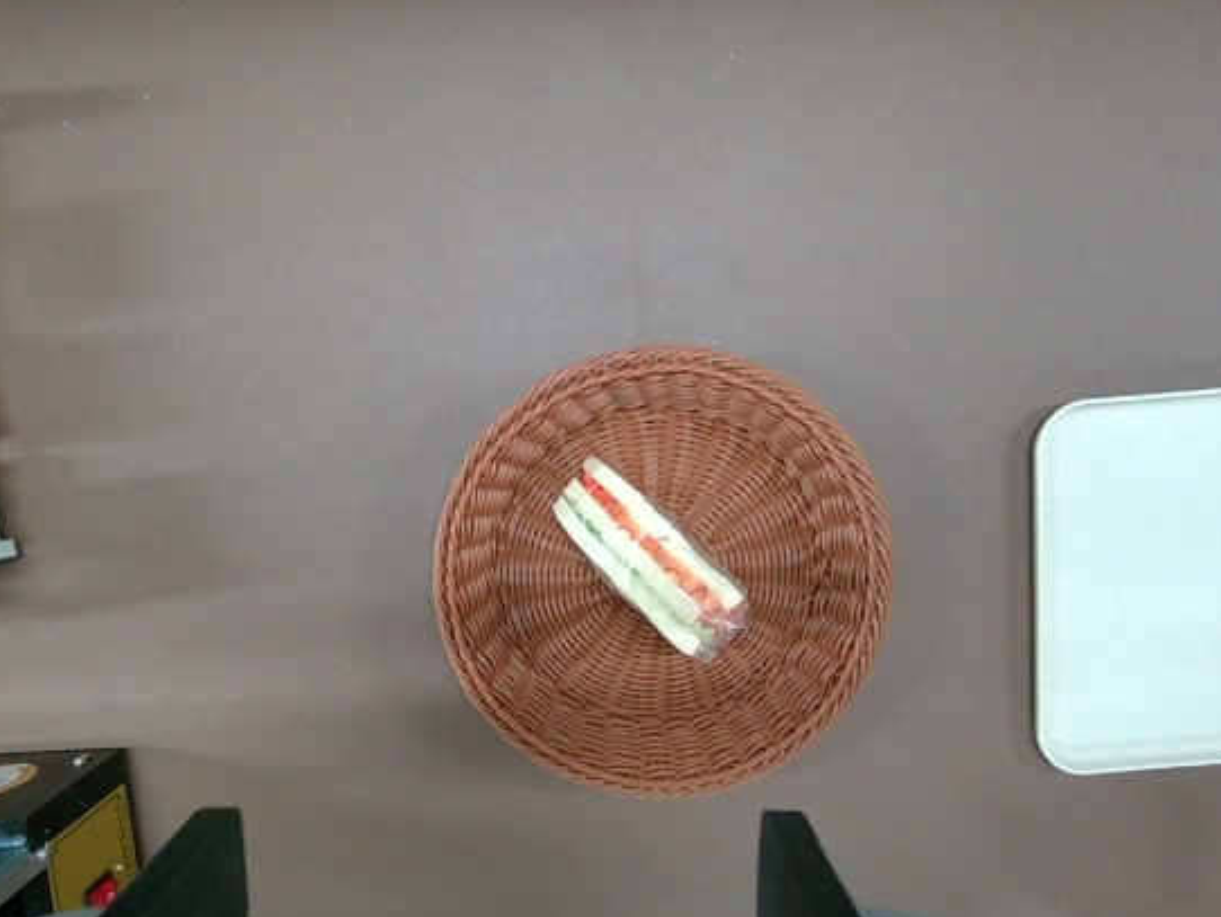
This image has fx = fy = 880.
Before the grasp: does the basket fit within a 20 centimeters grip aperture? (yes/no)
No.
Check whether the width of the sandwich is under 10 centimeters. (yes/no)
Yes.
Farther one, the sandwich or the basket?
basket
